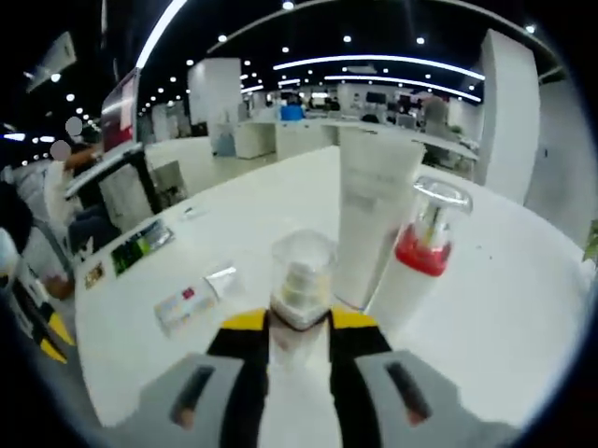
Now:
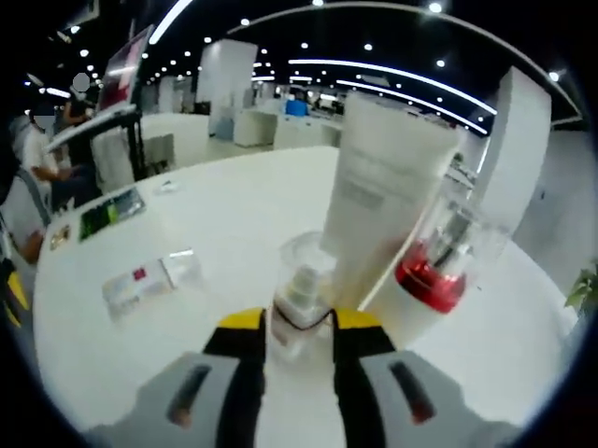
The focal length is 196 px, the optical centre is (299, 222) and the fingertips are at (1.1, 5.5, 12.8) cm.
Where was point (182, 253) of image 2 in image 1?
[226, 270]
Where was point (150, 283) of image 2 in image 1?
[199, 299]
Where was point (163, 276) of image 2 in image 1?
[210, 292]
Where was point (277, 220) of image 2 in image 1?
[296, 227]
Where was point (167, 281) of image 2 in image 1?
[214, 295]
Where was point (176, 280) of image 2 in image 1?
[221, 294]
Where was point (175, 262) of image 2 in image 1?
[219, 279]
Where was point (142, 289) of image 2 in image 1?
[191, 306]
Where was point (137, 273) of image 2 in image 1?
[186, 292]
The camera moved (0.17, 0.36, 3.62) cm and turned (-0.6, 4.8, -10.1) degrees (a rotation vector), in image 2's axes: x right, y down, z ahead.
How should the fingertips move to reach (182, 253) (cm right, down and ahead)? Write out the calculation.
In image 1: (226, 270)
Lens distortion: too large to triangulate
Estimated depth ≈ 18.8 cm
Right of the camera ≈ -13.0 cm
Down from the camera ≈ 3.4 cm
From the fingertips = (right, down, depth) - fingertips = (-13.0, 3.4, 18.8) - (1.1, 5.5, 12.8) = (-14.1, -2.1, 6.0) cm
Is that point where the fingertips would close? no
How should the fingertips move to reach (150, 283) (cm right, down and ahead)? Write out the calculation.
In image 1: (199, 299)
Lens distortion: too large to triangulate
Estimated depth ≈ 14.5 cm
Right of the camera ≈ -14.7 cm
Down from the camera ≈ 6.0 cm
From the fingertips = (right, down, depth) - fingertips = (-14.7, 6.0, 14.5) - (1.1, 5.5, 12.8) = (-15.8, 0.5, 1.7) cm
Is that point where the fingertips would close? no
